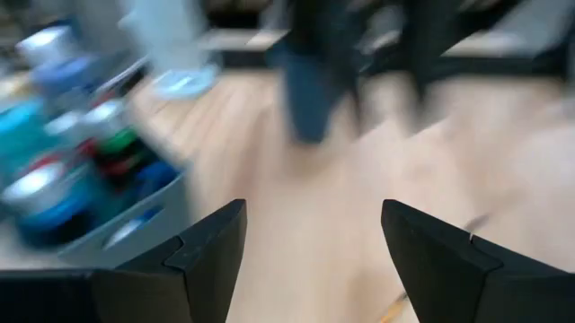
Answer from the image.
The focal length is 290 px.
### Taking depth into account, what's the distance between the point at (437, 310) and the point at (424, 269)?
1.0 cm

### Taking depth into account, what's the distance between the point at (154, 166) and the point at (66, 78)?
11.6 cm

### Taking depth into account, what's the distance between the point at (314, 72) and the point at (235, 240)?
25.1 cm

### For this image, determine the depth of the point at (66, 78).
26.4 cm

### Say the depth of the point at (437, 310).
7.4 cm

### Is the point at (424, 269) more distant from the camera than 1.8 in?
yes

